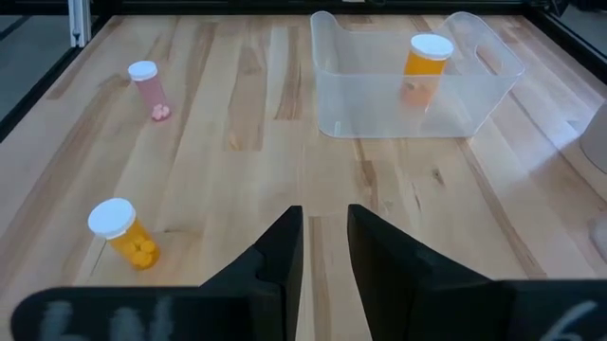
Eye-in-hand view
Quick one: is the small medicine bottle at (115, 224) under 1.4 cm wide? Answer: No.
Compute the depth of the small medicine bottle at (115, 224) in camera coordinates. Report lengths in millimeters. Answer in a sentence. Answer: From where the picture was taken, the small medicine bottle at (115, 224) is about 189 mm away.
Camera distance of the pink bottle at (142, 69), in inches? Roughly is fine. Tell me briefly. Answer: The pink bottle at (142, 69) sits 12 in from the camera.
